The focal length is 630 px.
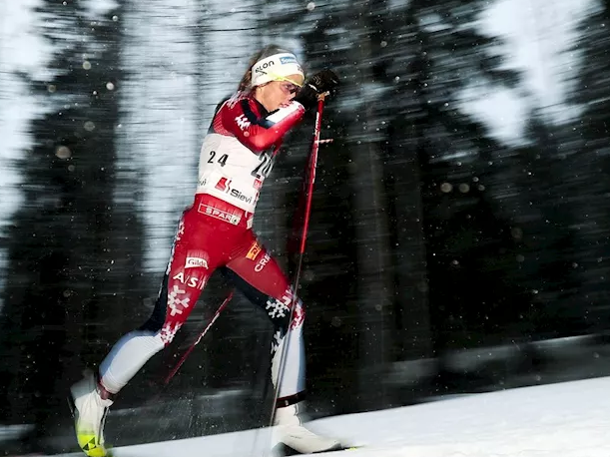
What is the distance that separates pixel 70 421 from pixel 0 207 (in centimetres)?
466

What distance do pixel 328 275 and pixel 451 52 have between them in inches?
168

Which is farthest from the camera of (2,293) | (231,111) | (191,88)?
(2,293)

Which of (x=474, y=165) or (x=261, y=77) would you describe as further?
(x=474, y=165)

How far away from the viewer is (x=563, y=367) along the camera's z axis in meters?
11.7

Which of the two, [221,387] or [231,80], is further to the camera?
[221,387]

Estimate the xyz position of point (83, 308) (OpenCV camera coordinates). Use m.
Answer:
(-4.35, 1.58, 12.45)

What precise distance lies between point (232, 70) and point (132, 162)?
342cm

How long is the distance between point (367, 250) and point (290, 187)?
2861mm

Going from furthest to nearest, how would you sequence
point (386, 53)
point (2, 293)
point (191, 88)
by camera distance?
point (2, 293)
point (191, 88)
point (386, 53)

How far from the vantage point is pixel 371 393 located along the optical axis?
7110 millimetres

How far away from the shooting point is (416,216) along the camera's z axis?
9596mm

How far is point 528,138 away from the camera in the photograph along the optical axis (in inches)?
480

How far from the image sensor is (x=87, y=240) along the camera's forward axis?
1258 centimetres

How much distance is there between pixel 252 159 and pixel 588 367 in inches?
392

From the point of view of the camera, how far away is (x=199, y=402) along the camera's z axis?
11.4 m

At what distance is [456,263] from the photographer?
40.6ft

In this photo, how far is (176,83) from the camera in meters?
11.0

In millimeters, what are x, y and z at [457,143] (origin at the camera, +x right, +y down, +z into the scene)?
(2748, -1534, 11410)

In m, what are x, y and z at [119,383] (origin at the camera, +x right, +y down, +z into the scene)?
(-0.85, 0.71, 2.92)

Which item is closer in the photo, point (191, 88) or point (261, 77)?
point (261, 77)

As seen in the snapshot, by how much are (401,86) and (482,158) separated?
3.36m

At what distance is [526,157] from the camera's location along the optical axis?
12.2 m
